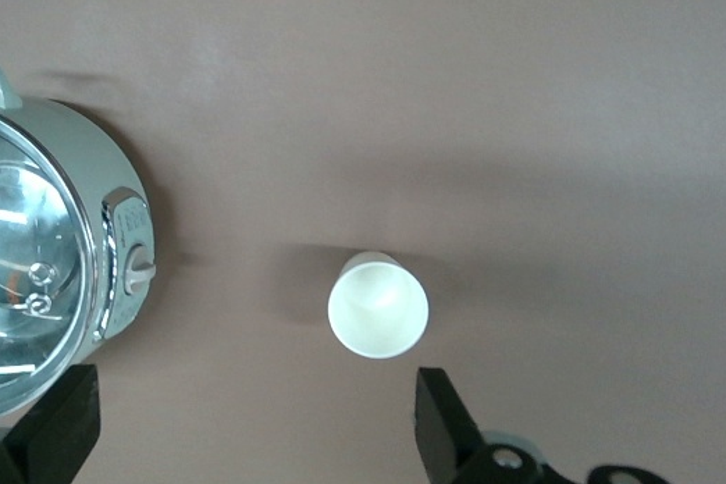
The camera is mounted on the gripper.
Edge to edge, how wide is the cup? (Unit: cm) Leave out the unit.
7.7
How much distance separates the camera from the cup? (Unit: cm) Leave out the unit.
42.1
